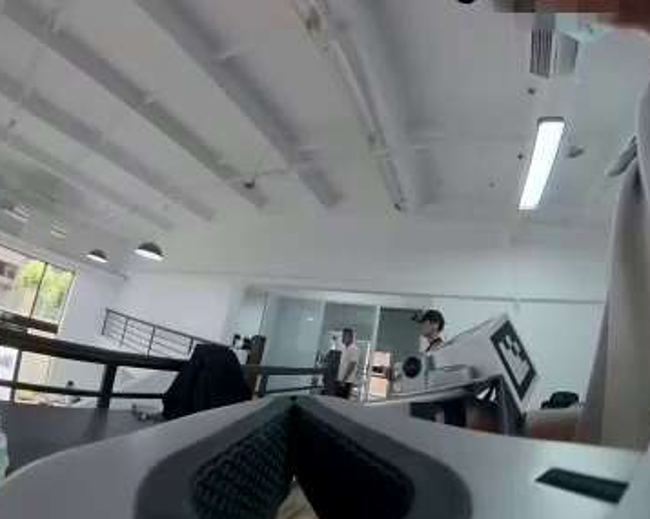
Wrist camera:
Q1. Tell me which of point [235, 508] and point [448, 401] sits nearer to the lens.
a. point [235, 508]
b. point [448, 401]
A1. a

Q2. Compare point [381, 470] with point [467, 399]: which one is closer to the camera?
a. point [467, 399]
b. point [381, 470]
A2. b

Q3. Looking at this photo, what's the depth of point [481, 372]?
a. 7.6 in
b. 15.3 in
A3. a

Q4. I want to know how far point [241, 428] is from the camera.
a. 3.0 in
b. 1.7 in
A4. a

Q5. Depth estimate for point [465, 397], please.
a. 10.5 in
b. 7.4 in
c. 5.1 in
d. 3.6 in
A5. b

Q6. Length of the straight line joining point [241, 428] and point [467, 399]?
a. 4.4 in
b. 7.2 in
c. 2.7 in
A6. b

Q7. How far is it from point [465, 397] over to point [381, 470]?
a. 6.4 in
b. 13.8 in
A7. a

